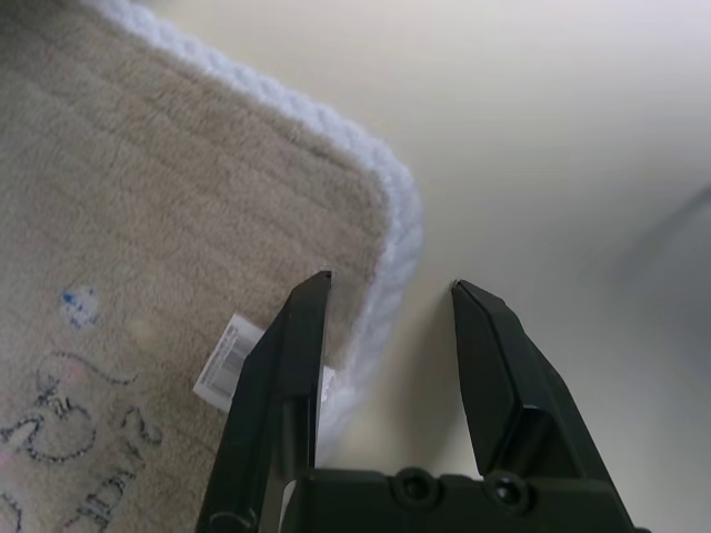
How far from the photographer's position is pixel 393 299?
0.137 m

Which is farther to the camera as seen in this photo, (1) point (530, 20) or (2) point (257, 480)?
(1) point (530, 20)

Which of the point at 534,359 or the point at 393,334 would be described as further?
the point at 393,334

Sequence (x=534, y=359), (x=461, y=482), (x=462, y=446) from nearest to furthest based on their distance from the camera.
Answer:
(x=461, y=482)
(x=534, y=359)
(x=462, y=446)

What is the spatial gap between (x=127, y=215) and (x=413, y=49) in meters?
0.110

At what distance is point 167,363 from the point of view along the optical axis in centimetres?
13.9

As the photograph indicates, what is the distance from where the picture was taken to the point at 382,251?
13.5 centimetres

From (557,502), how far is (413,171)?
10.3 cm

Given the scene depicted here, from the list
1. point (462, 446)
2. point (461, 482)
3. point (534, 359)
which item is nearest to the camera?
point (461, 482)

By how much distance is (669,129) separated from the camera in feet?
0.431

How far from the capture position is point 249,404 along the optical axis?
7.9cm

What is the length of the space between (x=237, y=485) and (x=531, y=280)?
0.341 ft

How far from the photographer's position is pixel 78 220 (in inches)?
5.81

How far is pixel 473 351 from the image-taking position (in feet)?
0.349

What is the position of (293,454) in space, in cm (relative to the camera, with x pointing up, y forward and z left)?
(-3.5, 8.3, 1.2)

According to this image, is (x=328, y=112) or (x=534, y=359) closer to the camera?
(x=534, y=359)

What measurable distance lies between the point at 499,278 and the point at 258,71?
0.105m

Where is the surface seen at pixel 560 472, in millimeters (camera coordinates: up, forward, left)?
(-35, 75, -35)

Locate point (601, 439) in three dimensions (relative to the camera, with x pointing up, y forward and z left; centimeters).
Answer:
(-5.0, 12.8, -7.3)

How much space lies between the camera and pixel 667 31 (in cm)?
13.3

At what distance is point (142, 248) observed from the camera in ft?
0.471

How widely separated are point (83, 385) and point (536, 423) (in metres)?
0.136

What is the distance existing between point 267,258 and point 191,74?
69mm
